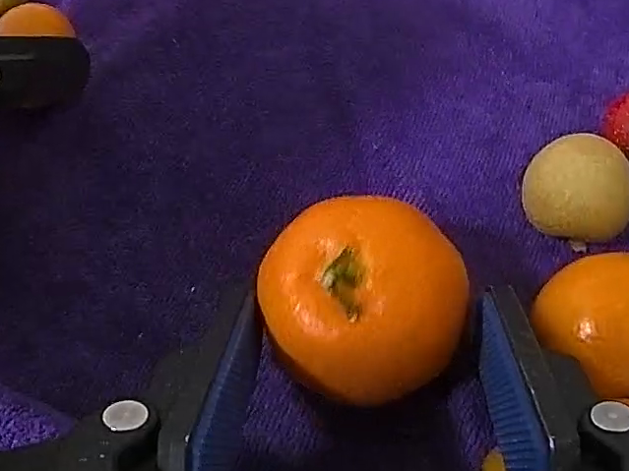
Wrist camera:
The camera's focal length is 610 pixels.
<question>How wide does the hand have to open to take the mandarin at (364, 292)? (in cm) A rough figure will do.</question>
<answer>Approximately 4cm.</answer>
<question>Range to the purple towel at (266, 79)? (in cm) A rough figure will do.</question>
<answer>Roughly 18cm.</answer>
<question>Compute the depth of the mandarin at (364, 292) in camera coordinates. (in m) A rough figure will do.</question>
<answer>About 0.10m from the camera.</answer>
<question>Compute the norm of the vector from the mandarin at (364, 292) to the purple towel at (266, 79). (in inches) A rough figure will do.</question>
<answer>Estimated: 4in.</answer>
